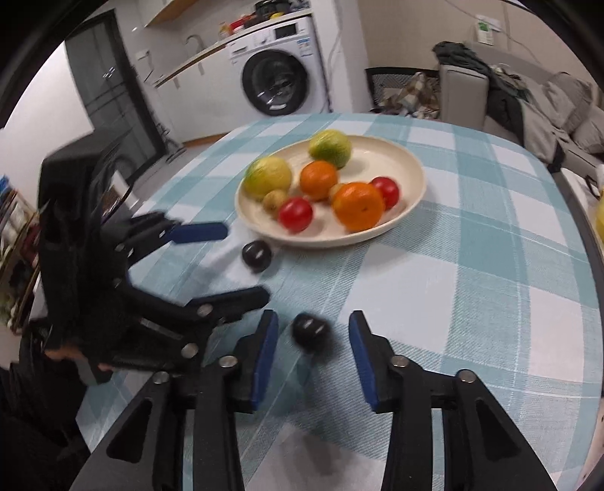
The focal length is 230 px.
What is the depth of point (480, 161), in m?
0.242
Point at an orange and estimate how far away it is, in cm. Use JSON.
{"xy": [357, 205], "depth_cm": 16.9}
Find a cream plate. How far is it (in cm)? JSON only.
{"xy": [374, 157], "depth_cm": 25.8}
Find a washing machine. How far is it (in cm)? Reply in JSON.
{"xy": [267, 79], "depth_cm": 114.7}
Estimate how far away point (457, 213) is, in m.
0.193
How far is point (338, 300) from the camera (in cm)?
16.4
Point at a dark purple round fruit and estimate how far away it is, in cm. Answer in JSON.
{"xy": [256, 254], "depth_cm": 18.0}
